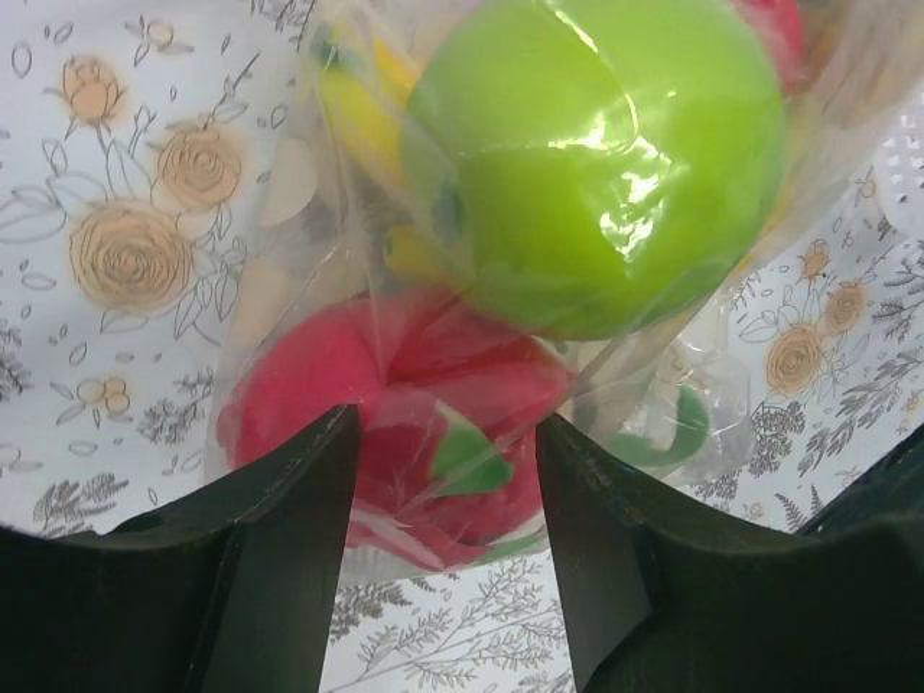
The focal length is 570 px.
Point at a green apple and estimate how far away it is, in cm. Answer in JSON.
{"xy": [592, 143], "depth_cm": 9.8}
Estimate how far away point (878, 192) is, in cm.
30.1
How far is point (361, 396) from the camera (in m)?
0.155
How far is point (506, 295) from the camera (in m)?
0.118
